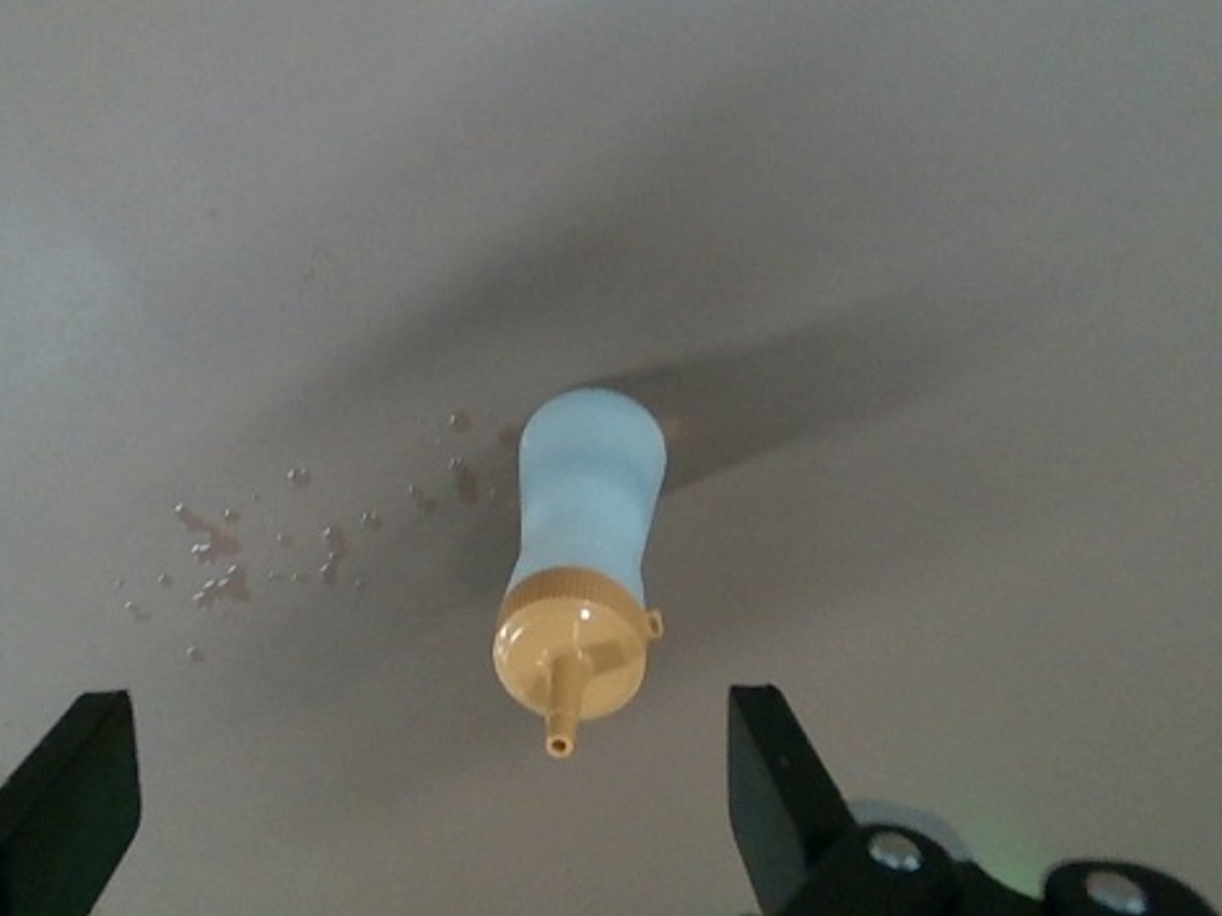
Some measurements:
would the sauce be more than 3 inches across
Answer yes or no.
No
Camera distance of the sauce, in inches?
14.7 inches
